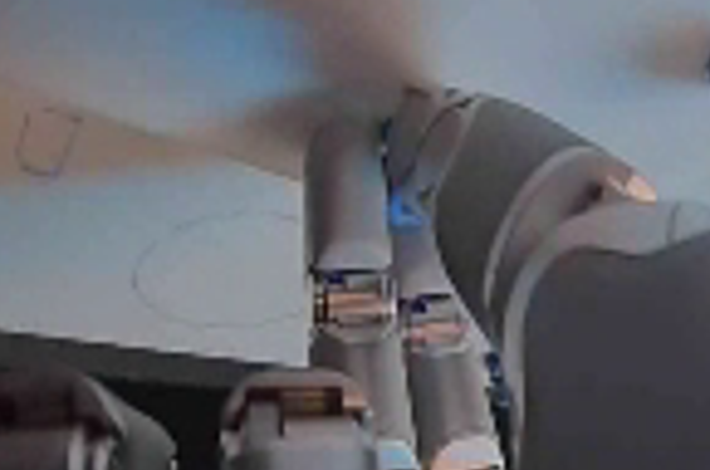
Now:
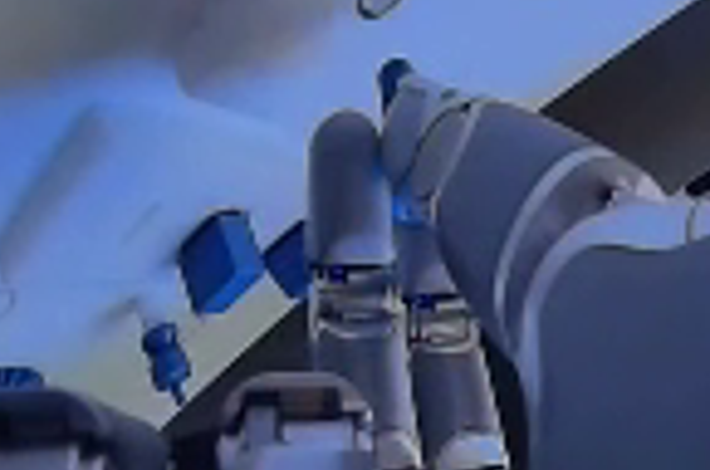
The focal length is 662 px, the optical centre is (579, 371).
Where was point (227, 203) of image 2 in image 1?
out of view
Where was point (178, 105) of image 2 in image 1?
out of view
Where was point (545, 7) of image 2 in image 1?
out of view
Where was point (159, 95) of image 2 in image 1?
out of view
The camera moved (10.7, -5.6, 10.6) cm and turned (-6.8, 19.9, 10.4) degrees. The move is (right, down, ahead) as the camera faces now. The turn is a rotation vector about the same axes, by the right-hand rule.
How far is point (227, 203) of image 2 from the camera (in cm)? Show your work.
In image 1: out of view, so can't triangulate
Depth ≈ 17.1 cm
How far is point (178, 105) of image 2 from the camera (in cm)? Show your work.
In image 1: out of view, so can't triangulate
Depth ≈ 12.7 cm
